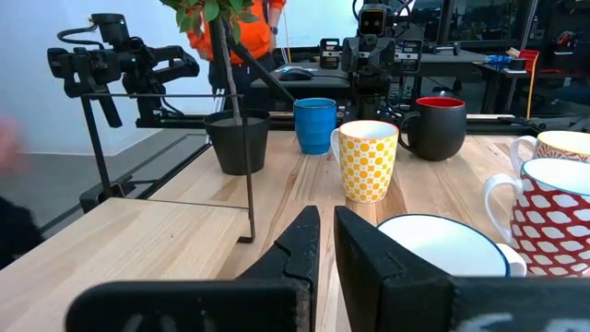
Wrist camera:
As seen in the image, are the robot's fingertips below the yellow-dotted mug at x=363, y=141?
yes
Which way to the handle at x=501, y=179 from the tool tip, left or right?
right
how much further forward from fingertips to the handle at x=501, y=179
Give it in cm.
19.0 centimetres
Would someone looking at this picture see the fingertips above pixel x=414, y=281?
yes
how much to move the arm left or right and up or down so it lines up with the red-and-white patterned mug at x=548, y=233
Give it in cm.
right 22.4 centimetres and down 10.3 centimetres
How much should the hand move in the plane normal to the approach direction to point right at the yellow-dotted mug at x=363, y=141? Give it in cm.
right 7.2 centimetres and down 5.3 centimetres
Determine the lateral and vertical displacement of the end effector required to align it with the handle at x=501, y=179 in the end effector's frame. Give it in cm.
right 19.7 centimetres and down 6.5 centimetres
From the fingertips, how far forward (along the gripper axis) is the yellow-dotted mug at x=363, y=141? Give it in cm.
28.9 centimetres
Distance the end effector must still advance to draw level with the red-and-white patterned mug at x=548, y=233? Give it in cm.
14.7 centimetres
